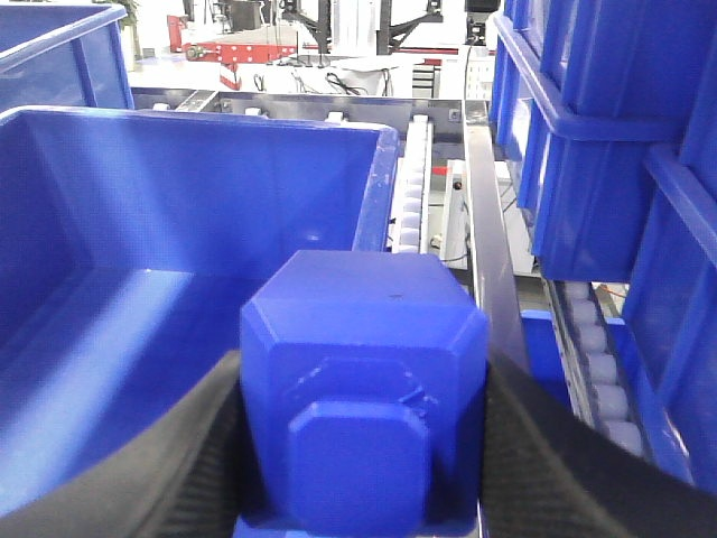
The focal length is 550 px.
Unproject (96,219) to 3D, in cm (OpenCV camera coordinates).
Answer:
(-26.3, -3.1, 55.7)

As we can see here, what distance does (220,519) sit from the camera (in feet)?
0.291

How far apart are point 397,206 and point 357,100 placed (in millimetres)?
331

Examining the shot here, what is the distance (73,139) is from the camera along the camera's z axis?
511 millimetres

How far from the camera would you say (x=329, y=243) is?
541 millimetres

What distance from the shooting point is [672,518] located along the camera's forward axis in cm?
6.0

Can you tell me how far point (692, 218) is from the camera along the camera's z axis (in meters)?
0.373

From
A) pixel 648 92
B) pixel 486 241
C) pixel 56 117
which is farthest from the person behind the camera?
pixel 486 241

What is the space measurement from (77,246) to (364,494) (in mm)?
567

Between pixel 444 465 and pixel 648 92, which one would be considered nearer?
pixel 444 465

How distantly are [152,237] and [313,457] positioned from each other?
516 millimetres

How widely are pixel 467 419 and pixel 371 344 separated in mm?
26

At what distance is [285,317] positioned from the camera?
0.095 m

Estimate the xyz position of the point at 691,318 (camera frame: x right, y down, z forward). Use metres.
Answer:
(0.229, 0.047, 0.389)

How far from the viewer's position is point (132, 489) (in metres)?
0.069

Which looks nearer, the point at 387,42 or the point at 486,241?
the point at 486,241

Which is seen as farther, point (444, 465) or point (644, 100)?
point (644, 100)

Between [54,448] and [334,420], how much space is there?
40.2cm

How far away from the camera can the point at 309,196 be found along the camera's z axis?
51.4 cm

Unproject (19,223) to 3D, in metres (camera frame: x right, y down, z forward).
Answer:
(-0.307, -0.024, 0.504)

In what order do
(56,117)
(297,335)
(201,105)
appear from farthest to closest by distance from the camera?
1. (201,105)
2. (56,117)
3. (297,335)

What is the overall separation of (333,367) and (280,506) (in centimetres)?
2.9

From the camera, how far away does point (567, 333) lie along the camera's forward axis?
53.8 centimetres
